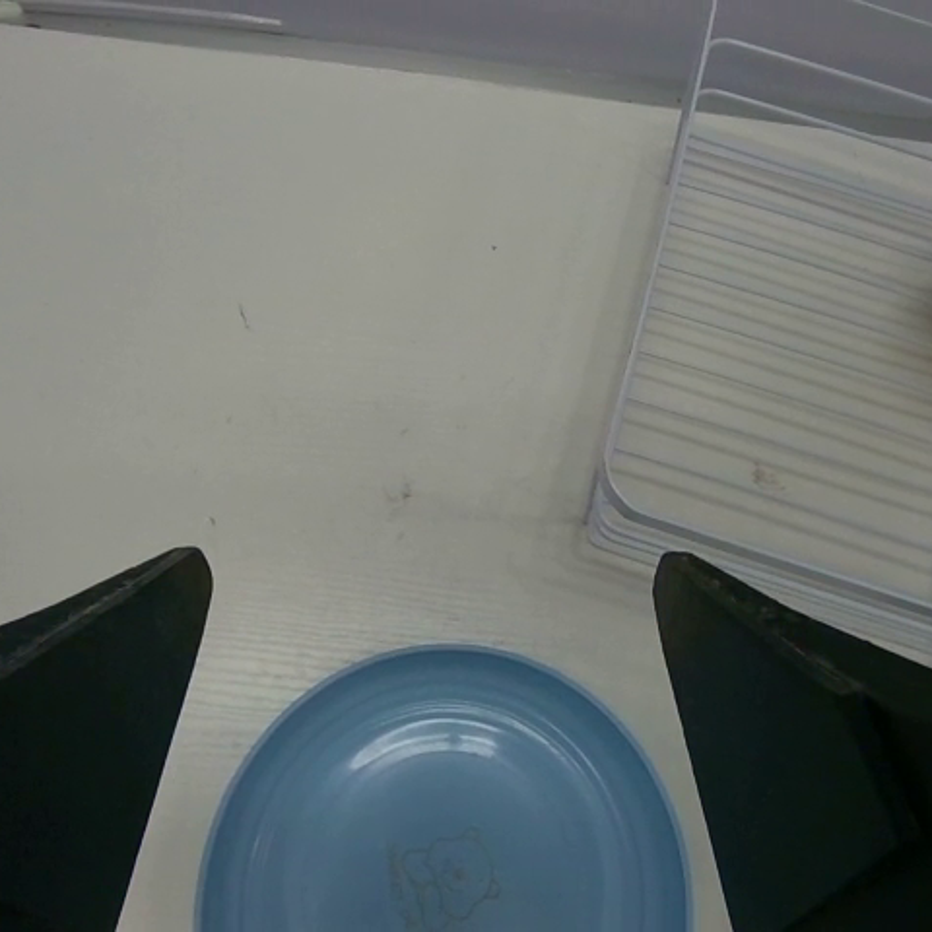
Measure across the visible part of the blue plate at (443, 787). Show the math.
Physical size ~ 18.2 cm
Edges: (230, 789), (661, 789)
Apparent size = 661 - 230 = 431 px
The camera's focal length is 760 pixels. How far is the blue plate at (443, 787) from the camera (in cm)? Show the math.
Distance = focal length * physical size / apparent size = 760 * 18.2 / 431 = 32.1 cm
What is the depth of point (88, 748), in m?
0.10
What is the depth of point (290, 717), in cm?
32.2
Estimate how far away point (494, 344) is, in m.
0.42
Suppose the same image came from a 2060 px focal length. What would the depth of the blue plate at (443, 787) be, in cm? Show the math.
Distance = focal length * physical size / apparent size = 2060 * 18.2 / 431 = 87.0 cm
